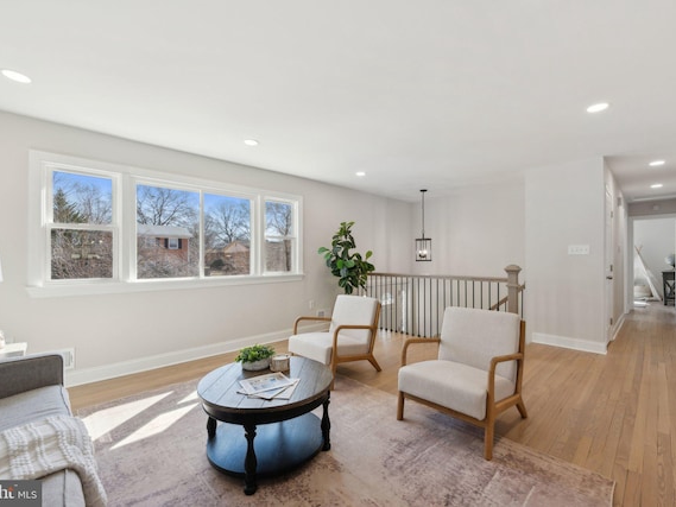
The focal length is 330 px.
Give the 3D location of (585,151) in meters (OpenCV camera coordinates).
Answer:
(2.91, -1.20, 3.86)

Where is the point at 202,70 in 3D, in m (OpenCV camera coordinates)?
(-0.91, -1.23, 2.22)

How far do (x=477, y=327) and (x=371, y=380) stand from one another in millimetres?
1287

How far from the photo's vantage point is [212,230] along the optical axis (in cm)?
429

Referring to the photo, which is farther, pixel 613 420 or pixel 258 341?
pixel 258 341

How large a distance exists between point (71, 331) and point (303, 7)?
136 inches

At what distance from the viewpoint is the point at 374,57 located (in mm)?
2069

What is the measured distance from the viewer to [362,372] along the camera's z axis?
357cm

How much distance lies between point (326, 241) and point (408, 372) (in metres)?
3.38

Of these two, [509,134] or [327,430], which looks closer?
[327,430]

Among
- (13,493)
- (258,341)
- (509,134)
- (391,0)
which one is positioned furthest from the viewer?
(258,341)

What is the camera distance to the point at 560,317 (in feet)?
14.5

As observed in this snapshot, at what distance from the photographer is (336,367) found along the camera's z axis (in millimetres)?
3562

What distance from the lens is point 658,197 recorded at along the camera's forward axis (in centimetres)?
678

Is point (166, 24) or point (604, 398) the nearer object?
point (166, 24)

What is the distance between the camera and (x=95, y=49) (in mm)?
1990

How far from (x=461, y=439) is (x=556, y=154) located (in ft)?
11.7

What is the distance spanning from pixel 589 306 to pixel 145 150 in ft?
18.6

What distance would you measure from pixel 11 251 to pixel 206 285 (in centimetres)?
177

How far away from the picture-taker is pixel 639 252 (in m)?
9.33

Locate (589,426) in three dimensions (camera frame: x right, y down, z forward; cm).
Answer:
(183, 126, 238)

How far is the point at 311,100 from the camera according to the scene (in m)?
2.64

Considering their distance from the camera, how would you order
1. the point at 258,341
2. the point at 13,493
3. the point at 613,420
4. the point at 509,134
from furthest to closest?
1. the point at 258,341
2. the point at 509,134
3. the point at 613,420
4. the point at 13,493
